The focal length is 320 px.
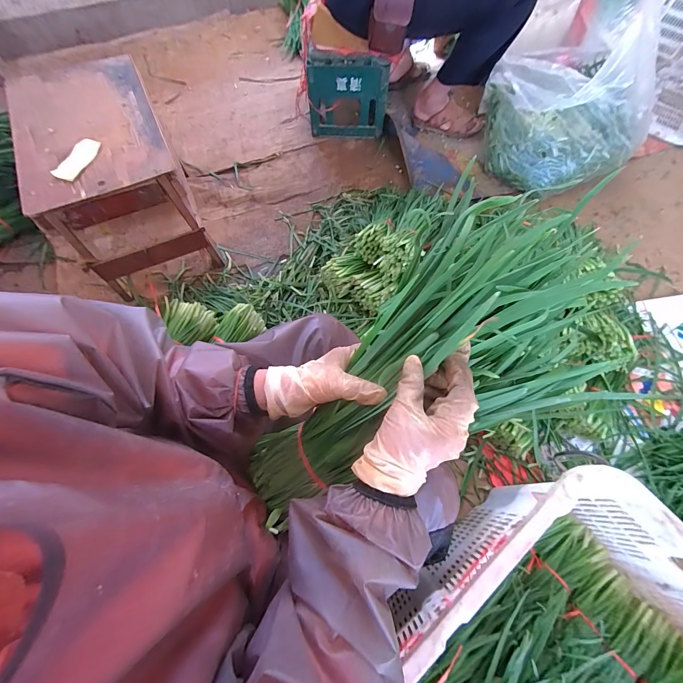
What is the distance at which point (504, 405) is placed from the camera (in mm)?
319

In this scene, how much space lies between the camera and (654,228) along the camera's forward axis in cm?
102.8

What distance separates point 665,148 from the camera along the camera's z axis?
1137mm

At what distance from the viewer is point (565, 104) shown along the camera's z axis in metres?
0.95

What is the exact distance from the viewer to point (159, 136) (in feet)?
2.34

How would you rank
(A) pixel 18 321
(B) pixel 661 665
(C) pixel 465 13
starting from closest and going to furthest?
(A) pixel 18 321 → (B) pixel 661 665 → (C) pixel 465 13

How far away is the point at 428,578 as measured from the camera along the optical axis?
598 millimetres

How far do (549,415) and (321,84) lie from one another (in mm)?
1179

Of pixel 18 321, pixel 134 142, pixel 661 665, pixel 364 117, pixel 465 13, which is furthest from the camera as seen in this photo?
pixel 364 117

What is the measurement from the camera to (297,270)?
3.118 feet

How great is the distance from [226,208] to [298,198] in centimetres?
23.6

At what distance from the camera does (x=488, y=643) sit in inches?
19.21

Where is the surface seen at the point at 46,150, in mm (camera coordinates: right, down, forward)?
(-620, -401, 676)

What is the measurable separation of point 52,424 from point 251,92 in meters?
1.49

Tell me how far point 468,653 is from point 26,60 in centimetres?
217.5

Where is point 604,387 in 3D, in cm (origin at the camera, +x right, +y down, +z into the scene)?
(63.7, 11.2, 77.0)

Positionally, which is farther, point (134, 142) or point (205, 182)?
point (205, 182)

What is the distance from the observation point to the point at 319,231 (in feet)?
3.33

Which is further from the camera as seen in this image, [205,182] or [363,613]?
[205,182]

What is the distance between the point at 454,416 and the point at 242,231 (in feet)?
3.15

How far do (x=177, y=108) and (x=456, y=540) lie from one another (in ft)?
5.22

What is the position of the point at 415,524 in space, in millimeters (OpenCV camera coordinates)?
(60, 149, 259)

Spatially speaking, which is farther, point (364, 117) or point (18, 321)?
point (364, 117)
